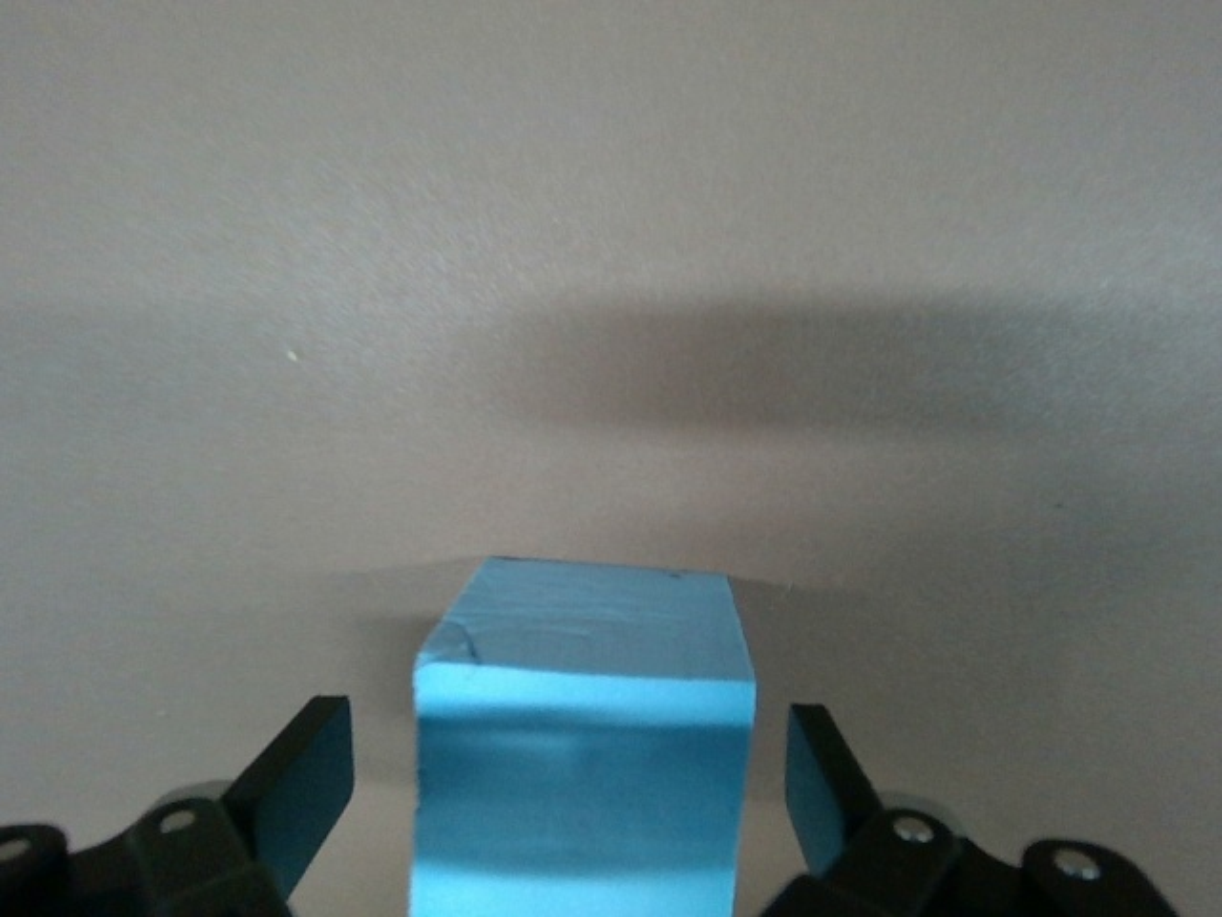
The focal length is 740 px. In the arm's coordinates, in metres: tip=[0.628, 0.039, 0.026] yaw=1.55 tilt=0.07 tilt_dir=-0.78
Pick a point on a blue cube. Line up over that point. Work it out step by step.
Blue cube: pixel (581, 753)
Where the gripper would land: (570, 746)
Gap right in the image ≈ 0.006 m
Gap up in the image ≈ 0.019 m
Image right, in the arm's axes = (cos(yaw), sin(yaw)) = (cos(1.55), sin(1.55)) = (0.021, 1.000)
Image up, in the arm's axes = (-sin(yaw), cos(yaw)) = (-1.000, 0.021)
Move = gap right × image right + gap up × image up = 0.006 × (0.021, 1.000) + 0.019 × (-1.000, 0.021) = (-0.019, 0.006) m
Target = tip + move = (0.628, 0.039) + (-0.019, 0.006) = (0.609, 0.045) m
Length of the move = √((-0.019)² + 0.006²) = 0.01992 m
Lined up before moving (within 0.02 m)? 0.01992 < 0.02, so yes
